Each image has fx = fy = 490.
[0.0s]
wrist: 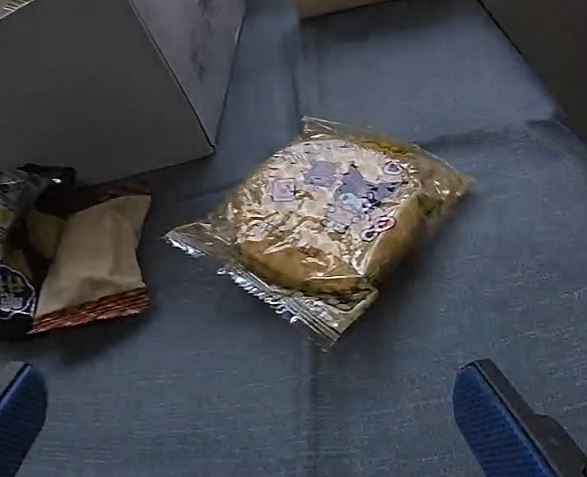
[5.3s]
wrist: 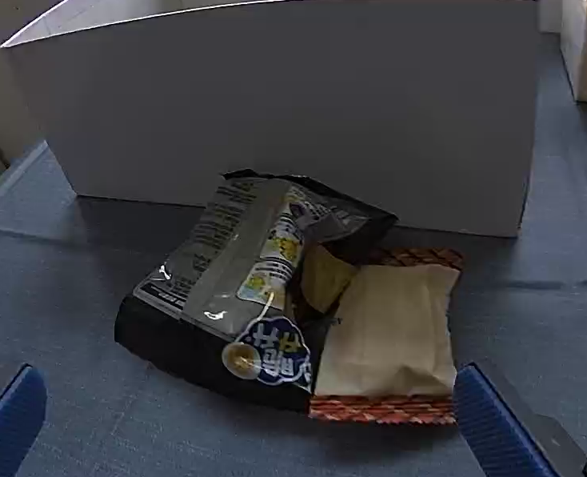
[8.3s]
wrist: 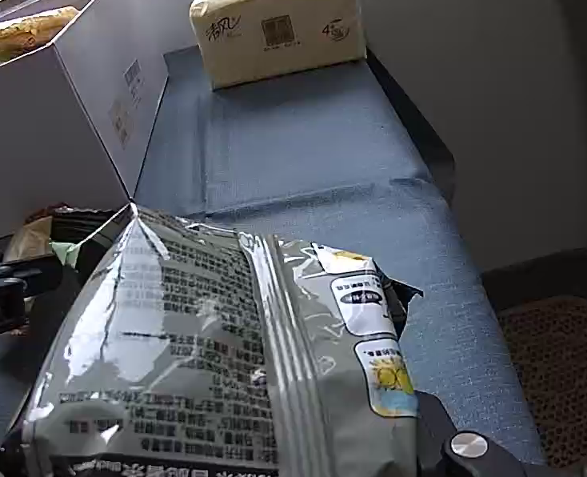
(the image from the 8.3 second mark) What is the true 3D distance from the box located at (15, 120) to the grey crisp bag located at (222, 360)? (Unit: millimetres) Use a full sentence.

distance from the box located at (15, 120) to the grey crisp bag located at (222, 360) is roughly 247 millimeters

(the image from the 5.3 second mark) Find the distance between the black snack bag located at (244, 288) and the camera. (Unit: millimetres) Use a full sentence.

The distance from the camera to the black snack bag located at (244, 288) is 189 millimeters.

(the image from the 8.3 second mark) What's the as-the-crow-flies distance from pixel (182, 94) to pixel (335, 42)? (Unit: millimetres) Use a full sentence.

Going straight from pixel (182, 94) to pixel (335, 42) covers 142 millimeters.

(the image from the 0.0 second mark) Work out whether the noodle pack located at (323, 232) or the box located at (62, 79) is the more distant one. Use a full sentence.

Of the noodle pack located at (323, 232) and the box located at (62, 79), the camera is farther from the box.

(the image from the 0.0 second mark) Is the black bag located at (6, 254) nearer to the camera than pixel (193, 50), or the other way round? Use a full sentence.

Between pixel (193, 50) and the black bag located at (6, 254), the lens is nearest to the black bag located at (6, 254).

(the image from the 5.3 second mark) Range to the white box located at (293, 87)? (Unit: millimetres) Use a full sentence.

From the lens, the white box located at (293, 87) is about 205 millimeters away.

